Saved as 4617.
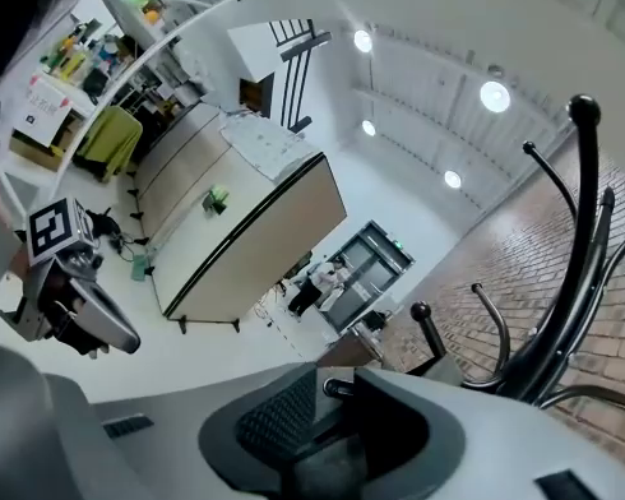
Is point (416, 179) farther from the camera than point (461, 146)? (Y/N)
Y.
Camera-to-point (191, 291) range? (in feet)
4.5 ft.
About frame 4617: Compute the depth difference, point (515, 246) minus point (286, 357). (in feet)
-4.1 ft.
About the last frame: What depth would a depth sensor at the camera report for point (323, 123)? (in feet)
16.4 ft.
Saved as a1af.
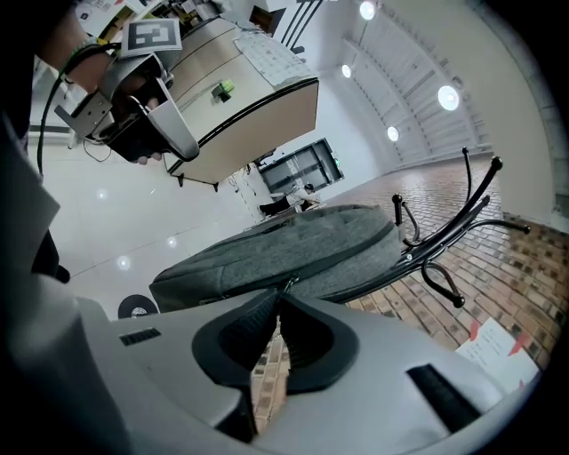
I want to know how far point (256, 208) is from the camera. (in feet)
10.8 ft.
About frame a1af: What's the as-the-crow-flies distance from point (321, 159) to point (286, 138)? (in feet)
11.4 ft.
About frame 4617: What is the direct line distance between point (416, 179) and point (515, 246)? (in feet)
15.3 ft.
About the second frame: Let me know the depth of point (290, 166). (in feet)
15.5 ft.
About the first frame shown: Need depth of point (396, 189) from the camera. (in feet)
16.9 ft.
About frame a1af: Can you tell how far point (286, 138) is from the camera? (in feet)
5.2 ft.
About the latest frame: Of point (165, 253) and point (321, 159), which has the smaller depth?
Point (165, 253).
